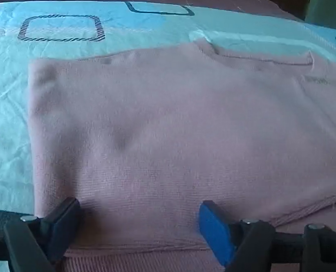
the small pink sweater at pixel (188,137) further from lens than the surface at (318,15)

Nope

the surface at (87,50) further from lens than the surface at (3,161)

Yep

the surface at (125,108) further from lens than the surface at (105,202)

Yep

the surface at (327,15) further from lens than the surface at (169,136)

Yep

